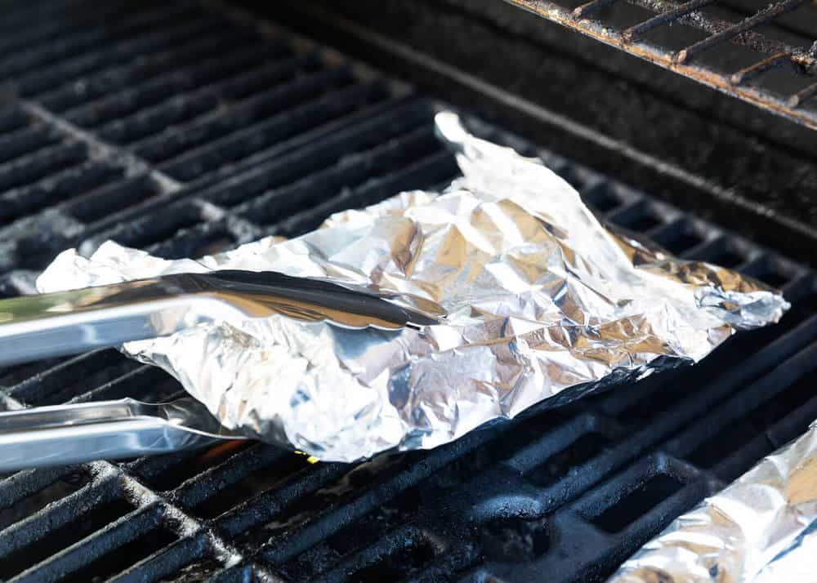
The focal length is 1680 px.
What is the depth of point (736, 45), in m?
0.633
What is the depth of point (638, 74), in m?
0.771
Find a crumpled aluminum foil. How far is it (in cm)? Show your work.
Location: (461, 273)
Edges: (43, 290), (781, 295)
Size in the image = √((781 − 43)² + (295 − 290)²) = 738 px
Actual size ≈ 27.0 cm
Distance from the camera = focal length × actual size / size in the image = 1680 × 27.0 / 738 = 61.5 cm
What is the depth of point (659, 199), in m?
0.780
